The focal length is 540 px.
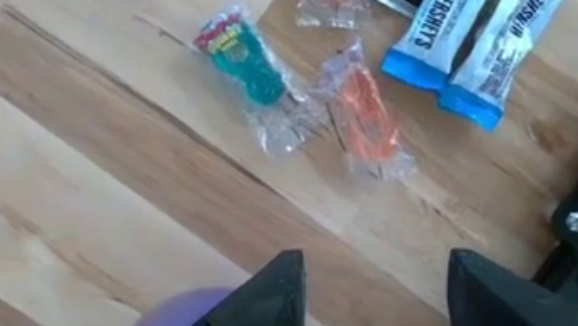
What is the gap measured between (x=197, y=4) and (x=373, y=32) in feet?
0.292

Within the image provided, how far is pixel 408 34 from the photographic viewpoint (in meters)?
0.265

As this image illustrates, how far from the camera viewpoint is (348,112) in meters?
0.267

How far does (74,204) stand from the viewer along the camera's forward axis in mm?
287

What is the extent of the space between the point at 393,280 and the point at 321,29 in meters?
0.138

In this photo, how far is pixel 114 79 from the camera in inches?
11.02

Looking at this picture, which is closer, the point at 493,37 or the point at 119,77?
the point at 493,37

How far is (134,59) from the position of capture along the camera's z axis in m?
0.279

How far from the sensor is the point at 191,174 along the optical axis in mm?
285

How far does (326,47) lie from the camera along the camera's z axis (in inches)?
10.89

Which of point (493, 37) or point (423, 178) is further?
point (423, 178)

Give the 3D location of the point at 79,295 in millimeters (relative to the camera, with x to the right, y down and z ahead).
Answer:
(-110, 70, 292)

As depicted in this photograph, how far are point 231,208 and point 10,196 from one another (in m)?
0.112

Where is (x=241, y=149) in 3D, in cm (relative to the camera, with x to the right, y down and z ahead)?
(-2.4, -0.7, 28.4)

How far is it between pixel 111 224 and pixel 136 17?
10.6 cm

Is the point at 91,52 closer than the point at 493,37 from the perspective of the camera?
No

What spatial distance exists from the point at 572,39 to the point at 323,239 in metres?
0.170

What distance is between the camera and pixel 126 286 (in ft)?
0.957

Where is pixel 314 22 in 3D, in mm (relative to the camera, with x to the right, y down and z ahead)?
(14, -71, 274)

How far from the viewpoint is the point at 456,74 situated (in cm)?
26.2

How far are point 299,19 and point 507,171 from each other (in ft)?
0.446
